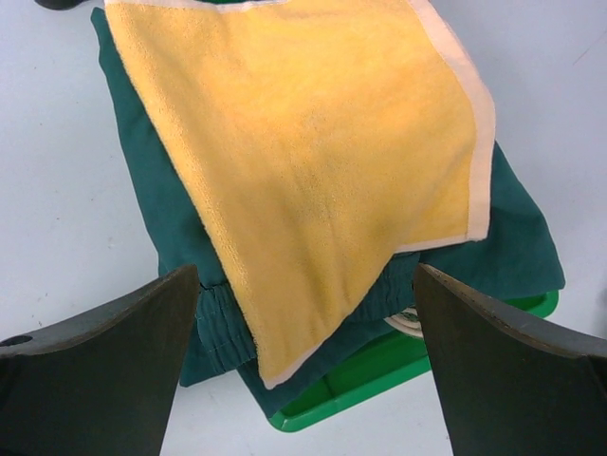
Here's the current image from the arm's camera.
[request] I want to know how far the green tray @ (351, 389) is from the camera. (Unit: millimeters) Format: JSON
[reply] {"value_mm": 271}
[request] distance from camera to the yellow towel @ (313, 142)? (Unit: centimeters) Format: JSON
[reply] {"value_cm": 26.4}
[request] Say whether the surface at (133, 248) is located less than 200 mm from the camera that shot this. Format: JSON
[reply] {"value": false}
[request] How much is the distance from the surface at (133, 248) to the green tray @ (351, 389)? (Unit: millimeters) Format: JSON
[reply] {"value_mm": 221}
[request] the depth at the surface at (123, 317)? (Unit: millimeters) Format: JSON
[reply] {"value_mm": 92}
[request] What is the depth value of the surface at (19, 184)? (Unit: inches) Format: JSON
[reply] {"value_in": 12.9}
